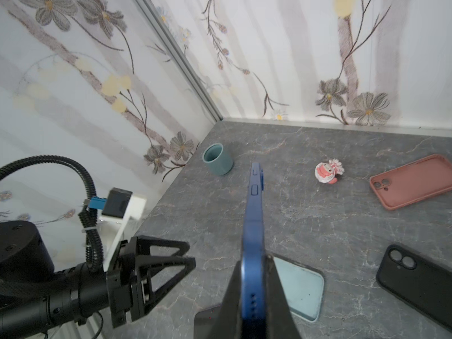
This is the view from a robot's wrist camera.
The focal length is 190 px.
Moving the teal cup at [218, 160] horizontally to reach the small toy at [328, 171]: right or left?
Right.

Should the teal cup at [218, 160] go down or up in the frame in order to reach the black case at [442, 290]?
Down.

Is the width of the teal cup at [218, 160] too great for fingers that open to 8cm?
Yes.

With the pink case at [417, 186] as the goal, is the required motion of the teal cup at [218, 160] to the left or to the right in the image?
Right.

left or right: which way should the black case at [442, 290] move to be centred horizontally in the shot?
Left.

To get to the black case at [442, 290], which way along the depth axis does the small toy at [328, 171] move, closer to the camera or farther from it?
Closer.

